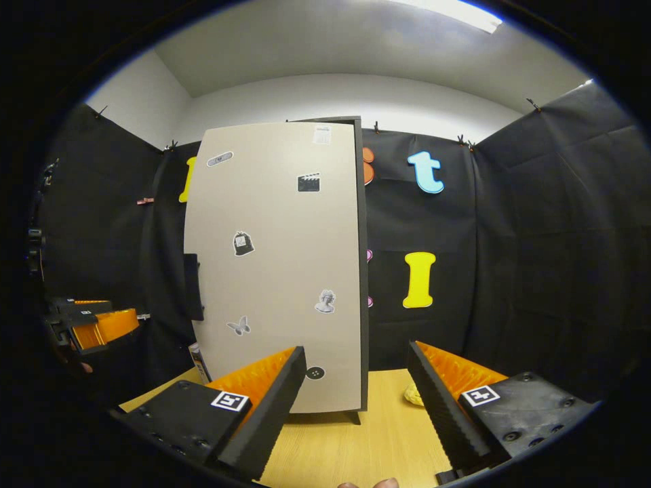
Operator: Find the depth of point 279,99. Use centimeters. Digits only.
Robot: 110.5
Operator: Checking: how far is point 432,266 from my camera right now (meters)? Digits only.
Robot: 0.969
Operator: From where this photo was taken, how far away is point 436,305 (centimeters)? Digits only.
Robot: 95.4
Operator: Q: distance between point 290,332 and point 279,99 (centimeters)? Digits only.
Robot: 146.7
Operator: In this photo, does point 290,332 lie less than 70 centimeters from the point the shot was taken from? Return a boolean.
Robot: true
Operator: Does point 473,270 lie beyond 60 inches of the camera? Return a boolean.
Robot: false
